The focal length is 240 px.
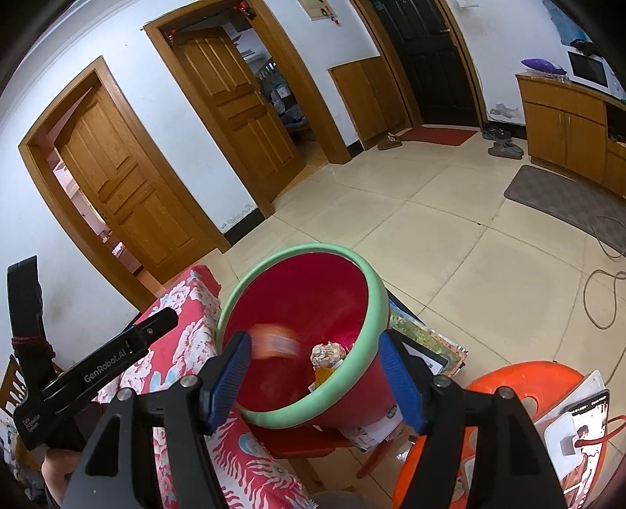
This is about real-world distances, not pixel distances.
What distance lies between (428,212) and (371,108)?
1505mm

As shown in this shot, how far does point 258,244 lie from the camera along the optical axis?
1677mm

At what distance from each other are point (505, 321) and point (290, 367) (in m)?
0.671

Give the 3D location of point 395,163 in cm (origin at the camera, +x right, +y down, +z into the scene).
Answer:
(63.2, -84.6, 165.1)

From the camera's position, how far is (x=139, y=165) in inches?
55.04

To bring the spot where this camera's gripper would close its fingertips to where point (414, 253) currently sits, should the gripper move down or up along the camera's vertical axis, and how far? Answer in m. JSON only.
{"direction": "up", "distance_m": 0.115}

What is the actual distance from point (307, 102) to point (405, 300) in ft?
6.162

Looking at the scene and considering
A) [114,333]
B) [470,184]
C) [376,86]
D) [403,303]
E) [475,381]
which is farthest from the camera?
[376,86]

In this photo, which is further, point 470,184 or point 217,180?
point 217,180

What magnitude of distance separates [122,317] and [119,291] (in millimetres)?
259

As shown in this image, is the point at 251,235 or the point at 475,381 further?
the point at 251,235

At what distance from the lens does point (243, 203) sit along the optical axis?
178.0 centimetres

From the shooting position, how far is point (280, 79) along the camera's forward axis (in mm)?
3042

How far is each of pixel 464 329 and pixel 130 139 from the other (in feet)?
7.715

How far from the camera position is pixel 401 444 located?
1.599 feet

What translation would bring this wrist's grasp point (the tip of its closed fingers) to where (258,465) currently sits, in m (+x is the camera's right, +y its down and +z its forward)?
(-0.045, 0.118, 0.013)

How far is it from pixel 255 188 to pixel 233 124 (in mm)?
662

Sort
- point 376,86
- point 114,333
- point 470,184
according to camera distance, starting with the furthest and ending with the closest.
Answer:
point 376,86, point 114,333, point 470,184

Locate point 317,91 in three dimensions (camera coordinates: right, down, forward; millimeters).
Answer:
(29, -1541, 1625)

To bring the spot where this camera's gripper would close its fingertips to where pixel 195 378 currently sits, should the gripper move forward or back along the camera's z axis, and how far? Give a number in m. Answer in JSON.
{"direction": "back", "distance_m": 0.054}

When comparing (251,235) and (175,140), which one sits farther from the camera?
(251,235)

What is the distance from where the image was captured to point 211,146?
1455 mm

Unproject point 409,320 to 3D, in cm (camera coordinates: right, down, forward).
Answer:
(19.8, 10.0, 46.4)

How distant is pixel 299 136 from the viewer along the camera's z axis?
3.301 m

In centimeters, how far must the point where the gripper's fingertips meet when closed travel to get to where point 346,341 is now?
36.1

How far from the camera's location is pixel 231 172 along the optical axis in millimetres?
1619

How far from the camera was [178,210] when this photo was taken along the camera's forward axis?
1718mm
